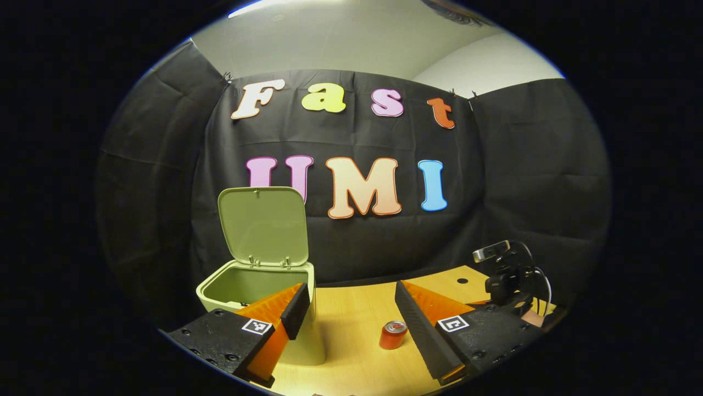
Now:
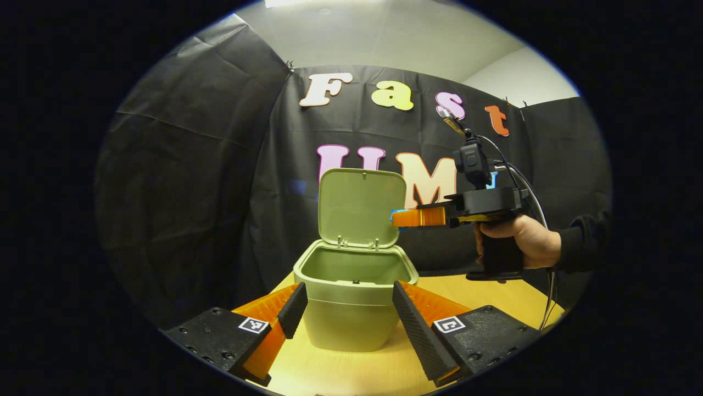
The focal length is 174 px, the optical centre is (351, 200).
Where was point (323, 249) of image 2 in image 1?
[237, 269]
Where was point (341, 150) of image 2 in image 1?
[269, 162]
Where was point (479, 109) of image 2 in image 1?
[420, 103]
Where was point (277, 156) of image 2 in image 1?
[211, 173]
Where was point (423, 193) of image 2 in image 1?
[358, 198]
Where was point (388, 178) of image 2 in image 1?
[282, 193]
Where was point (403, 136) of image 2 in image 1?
[334, 140]
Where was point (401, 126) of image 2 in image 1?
[332, 130]
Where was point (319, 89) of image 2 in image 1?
[251, 99]
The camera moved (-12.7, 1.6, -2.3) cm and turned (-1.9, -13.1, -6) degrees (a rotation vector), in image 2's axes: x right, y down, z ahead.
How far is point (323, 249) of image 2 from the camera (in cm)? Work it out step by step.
In image 1: (237, 269)
Lens distortion: too large to triangulate
Estimated depth ≈ 37.5 cm
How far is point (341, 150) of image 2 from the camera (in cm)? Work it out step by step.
In image 1: (269, 162)
Lens distortion: too large to triangulate
Estimated depth ≈ 75.1 cm
